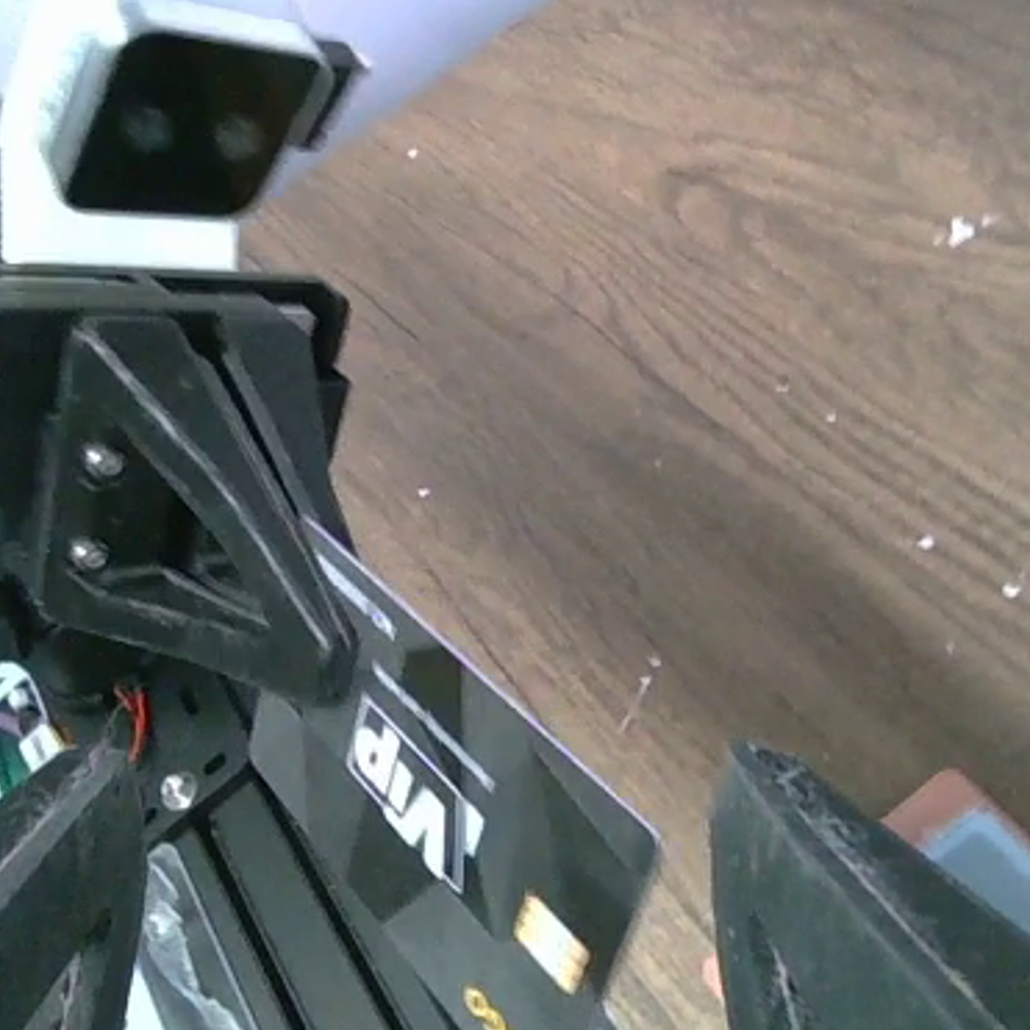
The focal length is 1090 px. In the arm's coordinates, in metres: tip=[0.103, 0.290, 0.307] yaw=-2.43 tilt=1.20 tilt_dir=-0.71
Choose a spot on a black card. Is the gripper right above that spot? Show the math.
Black card: at (501, 864)
Going straight down, the gripper lands at: (596, 993)
Error right in the picture ≈ -0.012 m
Error up in the picture ≈ 0.018 m
Picture right, in the arm's axes = (cos(yaw), sin(yaw)) = (cos(-2.43), sin(-2.43)) = (-0.757, -0.653)
Picture up, in the arm's axes = (-sin(yaw), cos(yaw)) = (0.653, -0.757)
Move = error right × picture right + error up × picture up = -0.012 × (-0.757, -0.653) + 0.018 × (0.653, -0.757) = (0.021, -0.006) m
New position = tip + move = (0.103, 0.290) + (0.021, -0.006) = (0.124, 0.284) m
Distance to move = √(0.021² + (-0.006)²) = 0.022 m
Lined up (within 0.02 m)? 0.022 ≥ 0.02, so no
